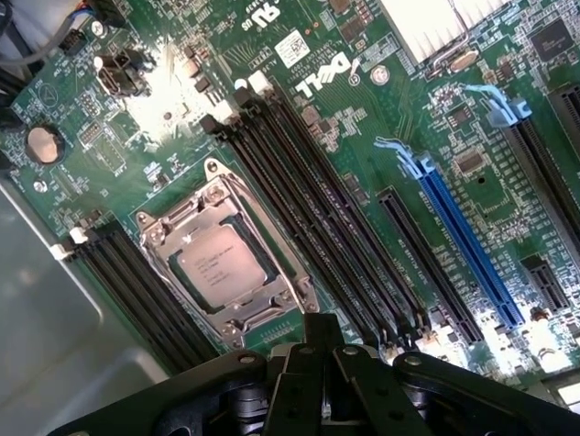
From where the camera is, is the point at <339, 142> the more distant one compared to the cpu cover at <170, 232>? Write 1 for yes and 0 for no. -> 0
